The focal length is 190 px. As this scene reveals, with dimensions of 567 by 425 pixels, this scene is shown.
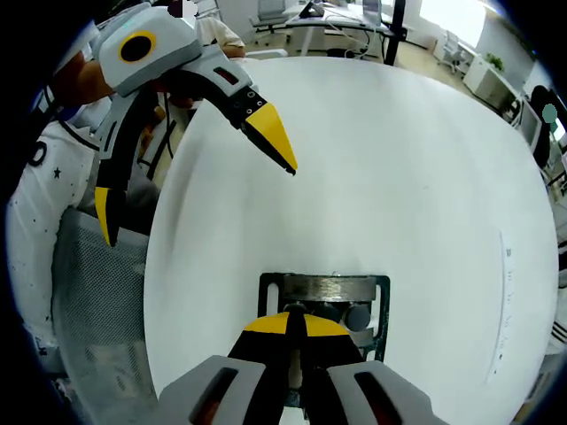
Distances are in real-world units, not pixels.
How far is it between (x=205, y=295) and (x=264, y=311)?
0.076 meters

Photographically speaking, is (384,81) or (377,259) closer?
(377,259)

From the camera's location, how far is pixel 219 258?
0.677 ft

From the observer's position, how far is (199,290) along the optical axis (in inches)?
7.75

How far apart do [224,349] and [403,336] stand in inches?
8.14

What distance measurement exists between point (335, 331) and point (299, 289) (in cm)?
6.6

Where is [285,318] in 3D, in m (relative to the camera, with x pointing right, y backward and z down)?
(-0.004, -0.099, 0.054)

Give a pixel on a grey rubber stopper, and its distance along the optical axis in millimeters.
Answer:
(356, 317), 118 millimeters

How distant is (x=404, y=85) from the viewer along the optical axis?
281mm

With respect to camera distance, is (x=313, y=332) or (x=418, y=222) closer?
(x=313, y=332)

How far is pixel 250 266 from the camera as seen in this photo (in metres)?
0.200

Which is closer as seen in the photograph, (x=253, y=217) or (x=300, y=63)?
(x=253, y=217)

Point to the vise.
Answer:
(330, 287)

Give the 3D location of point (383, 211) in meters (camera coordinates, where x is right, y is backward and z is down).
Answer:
(0.108, -0.204, -0.016)

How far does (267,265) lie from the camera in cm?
19.9

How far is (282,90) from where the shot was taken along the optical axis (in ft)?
0.947

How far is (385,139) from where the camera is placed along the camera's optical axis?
0.771 feet

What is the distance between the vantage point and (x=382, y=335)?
16.1 centimetres

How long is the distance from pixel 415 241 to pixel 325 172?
0.141 meters
